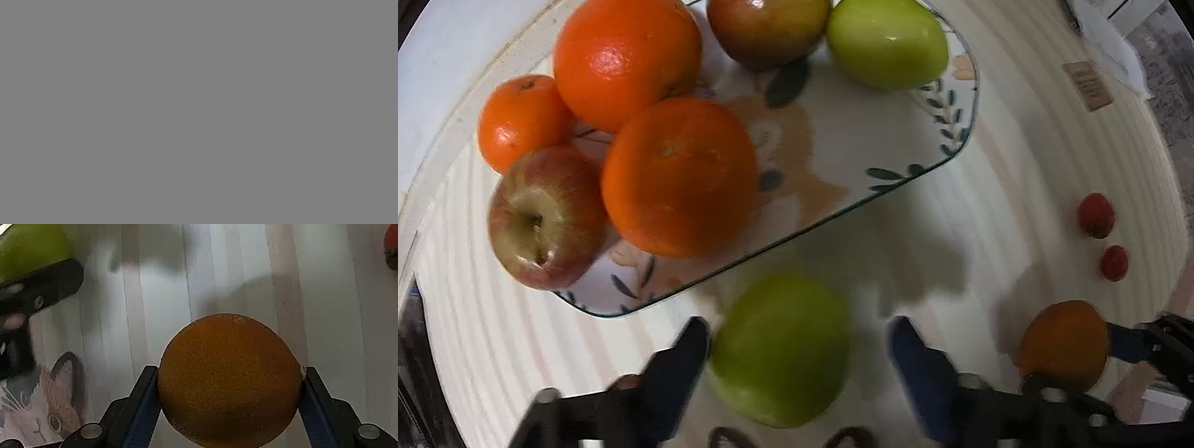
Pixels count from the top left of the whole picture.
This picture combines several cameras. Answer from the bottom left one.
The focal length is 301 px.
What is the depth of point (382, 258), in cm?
13.1
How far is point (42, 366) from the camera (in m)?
0.187
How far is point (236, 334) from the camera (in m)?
0.097
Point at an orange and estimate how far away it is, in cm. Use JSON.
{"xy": [229, 382], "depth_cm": 8.9}
